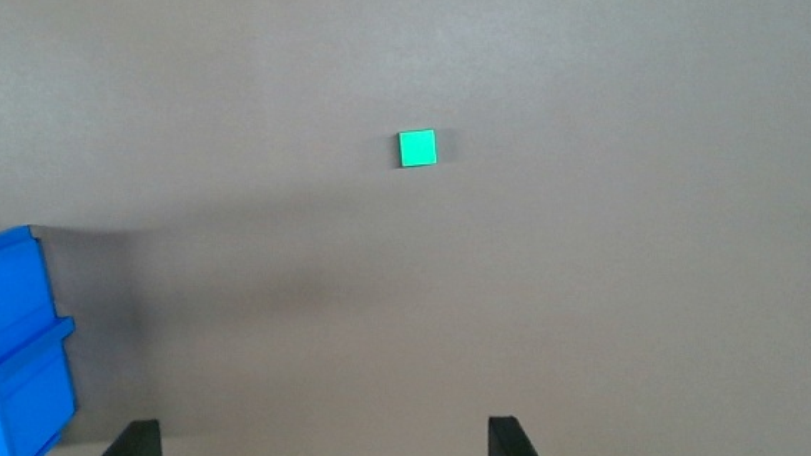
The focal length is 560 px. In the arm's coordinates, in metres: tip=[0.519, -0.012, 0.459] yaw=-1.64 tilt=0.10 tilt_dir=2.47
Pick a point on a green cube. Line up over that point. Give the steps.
Green cube: at (418, 143)
Where the gripper would land: (371, 196)
Gap right in the picture ≈ 0.051 m
Gap up in the picture ≈ 0.061 m
Picture right, in the arm's axes = (cos(yaw), sin(yaw)) = (cos(-1.64), sin(-1.64)) = (-0.069, -0.998)
Picture up, in the arm's axes = (-sin(yaw), cos(yaw)) = (0.998, -0.069)
Move = gap right · picture right + gap up · picture up = 0.051 · (-0.069, -0.998) + 0.061 · (0.998, -0.069) = (0.057, -0.055) m
Target = tip + move = (0.519, -0.012) + (0.057, -0.055) = (0.576, -0.067) m
Distance to move = √(0.057² + (-0.055)²) = 0.079 m
Lined up to begin with (within 0.02 m)? 0.079 ≥ 0.02, so no
